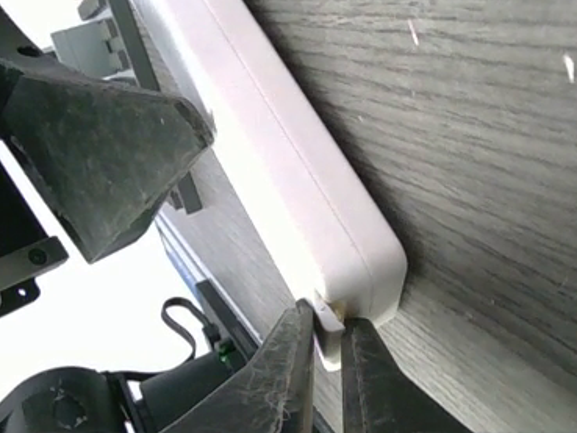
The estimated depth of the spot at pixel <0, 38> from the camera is 21.8cm.
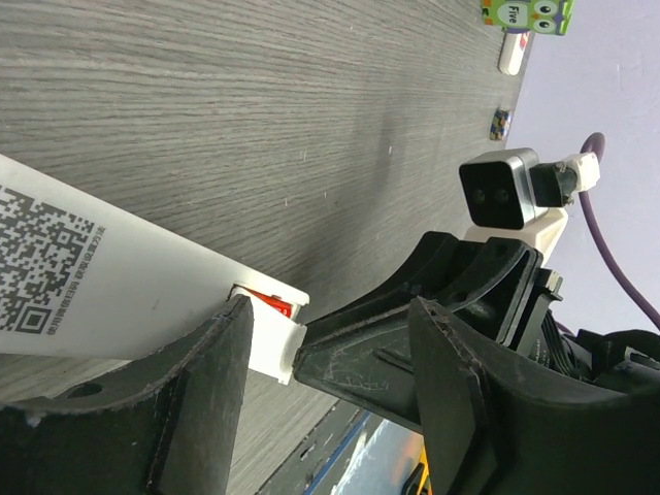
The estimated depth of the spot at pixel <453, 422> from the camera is 9.2cm.
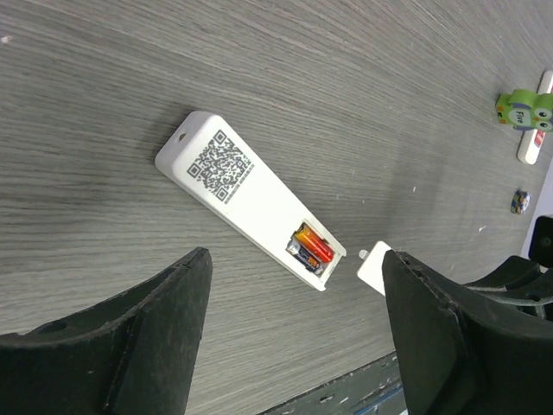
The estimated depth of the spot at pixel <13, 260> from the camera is 15.6cm.
